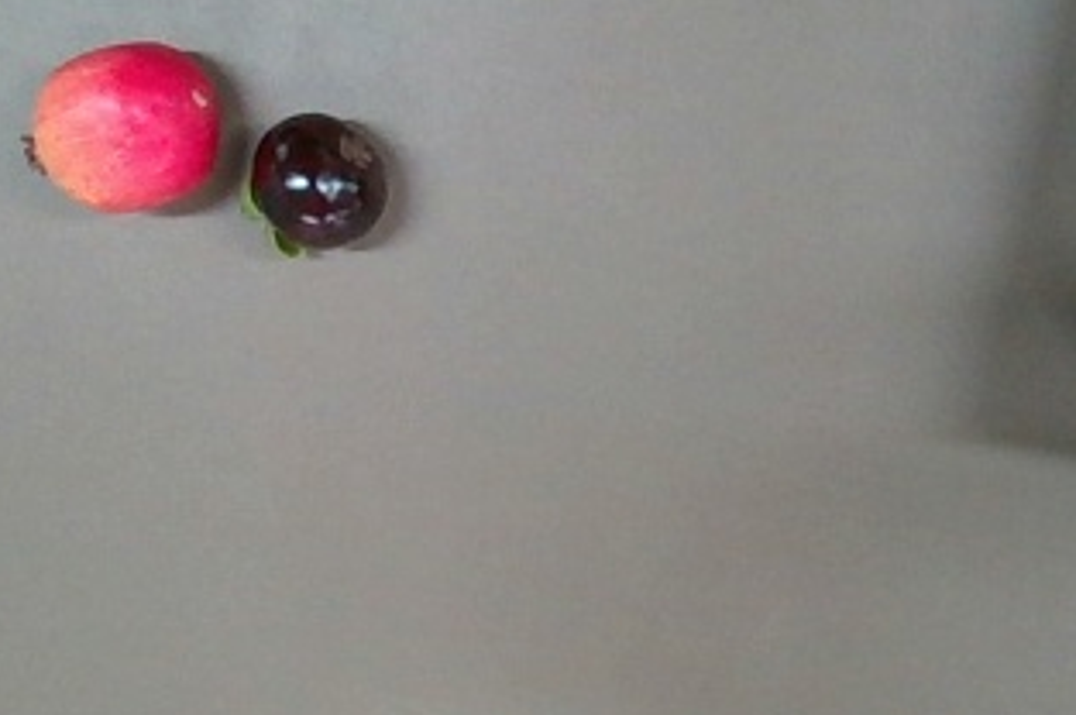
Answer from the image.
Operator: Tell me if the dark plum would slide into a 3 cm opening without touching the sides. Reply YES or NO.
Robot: NO
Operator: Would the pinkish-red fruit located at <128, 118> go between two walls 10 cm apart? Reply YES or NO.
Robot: YES
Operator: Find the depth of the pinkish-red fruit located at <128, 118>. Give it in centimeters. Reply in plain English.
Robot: The pinkish-red fruit located at <128, 118> sits about 56.3 cm away.
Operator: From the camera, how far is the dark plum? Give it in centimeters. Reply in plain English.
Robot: 57.7 cm or so.
